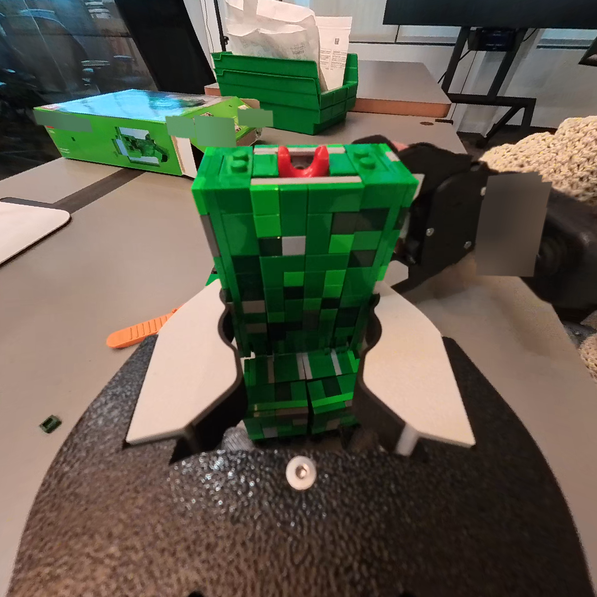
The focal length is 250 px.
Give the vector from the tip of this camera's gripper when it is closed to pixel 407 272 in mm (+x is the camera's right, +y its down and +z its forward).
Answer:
(86, -12, 56)

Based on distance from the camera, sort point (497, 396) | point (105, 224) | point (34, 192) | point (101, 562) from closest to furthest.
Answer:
point (101, 562) → point (497, 396) → point (105, 224) → point (34, 192)

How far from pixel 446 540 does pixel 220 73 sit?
2.699 feet

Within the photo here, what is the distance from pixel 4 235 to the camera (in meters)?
0.29

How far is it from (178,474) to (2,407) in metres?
0.21

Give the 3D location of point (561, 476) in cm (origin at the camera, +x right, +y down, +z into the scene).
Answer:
(15.2, 10.3, 14.5)

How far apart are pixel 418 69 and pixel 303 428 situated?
1.75 m

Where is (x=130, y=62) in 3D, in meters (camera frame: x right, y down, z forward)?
(-1.860, -2.614, 2.772)

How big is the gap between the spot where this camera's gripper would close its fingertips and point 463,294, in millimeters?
188

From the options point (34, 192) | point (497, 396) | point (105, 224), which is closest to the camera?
point (497, 396)

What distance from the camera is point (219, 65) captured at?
0.58 metres

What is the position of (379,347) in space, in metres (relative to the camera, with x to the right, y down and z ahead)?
(0.027, 0.017, 0.084)

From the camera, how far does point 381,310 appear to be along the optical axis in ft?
0.33

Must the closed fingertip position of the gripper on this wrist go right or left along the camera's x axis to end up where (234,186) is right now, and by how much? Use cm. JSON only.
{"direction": "left", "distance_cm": 1.9}

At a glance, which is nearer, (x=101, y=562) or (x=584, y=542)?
(x=101, y=562)

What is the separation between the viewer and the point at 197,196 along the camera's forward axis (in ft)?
0.23

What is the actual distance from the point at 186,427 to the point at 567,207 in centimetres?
20.2

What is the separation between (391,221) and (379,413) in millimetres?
59

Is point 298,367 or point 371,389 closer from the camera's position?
point 371,389

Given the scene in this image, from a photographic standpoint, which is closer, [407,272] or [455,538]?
[455,538]

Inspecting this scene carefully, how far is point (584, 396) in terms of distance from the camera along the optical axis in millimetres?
177

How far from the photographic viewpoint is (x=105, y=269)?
260 mm

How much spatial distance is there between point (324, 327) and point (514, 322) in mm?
202

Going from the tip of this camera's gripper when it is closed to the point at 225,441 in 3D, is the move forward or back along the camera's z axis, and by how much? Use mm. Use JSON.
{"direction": "back", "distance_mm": 86}

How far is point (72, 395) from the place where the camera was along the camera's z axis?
17.3cm

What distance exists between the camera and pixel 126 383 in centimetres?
7.1

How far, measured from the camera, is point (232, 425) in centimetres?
7.4
